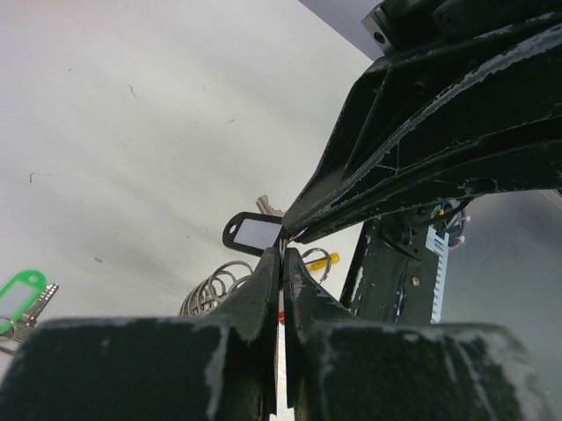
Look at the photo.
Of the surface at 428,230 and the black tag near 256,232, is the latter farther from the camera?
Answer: No
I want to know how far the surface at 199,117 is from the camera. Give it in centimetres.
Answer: ~38.8 cm
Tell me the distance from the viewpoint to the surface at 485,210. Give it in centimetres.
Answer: ~56.7 cm
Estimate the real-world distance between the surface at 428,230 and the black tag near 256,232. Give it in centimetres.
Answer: ~37.0 cm
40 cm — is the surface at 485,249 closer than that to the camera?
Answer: No
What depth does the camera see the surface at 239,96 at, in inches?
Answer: ~16.9 in
